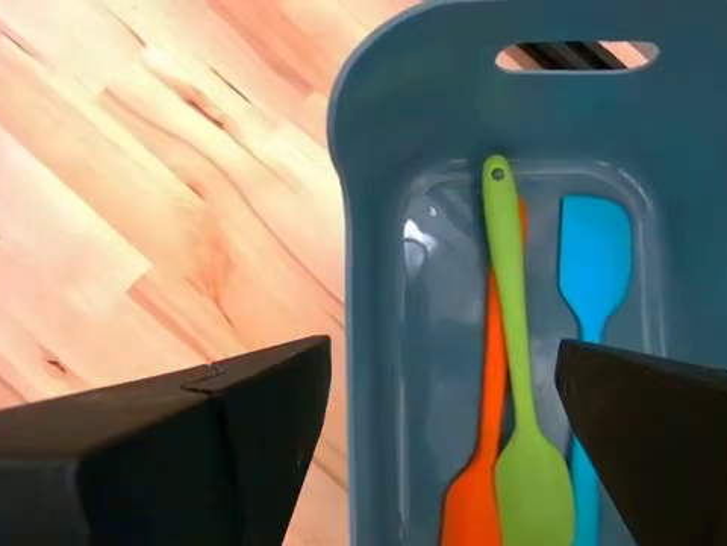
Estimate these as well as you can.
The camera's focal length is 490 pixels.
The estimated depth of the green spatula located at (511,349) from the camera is 0.247 m.
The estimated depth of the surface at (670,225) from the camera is 0.244 m.
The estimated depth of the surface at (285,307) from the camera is 0.267 m.
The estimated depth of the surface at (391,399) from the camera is 0.254 m.
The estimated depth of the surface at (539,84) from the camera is 0.195 m.
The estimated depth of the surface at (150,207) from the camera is 0.275 m.
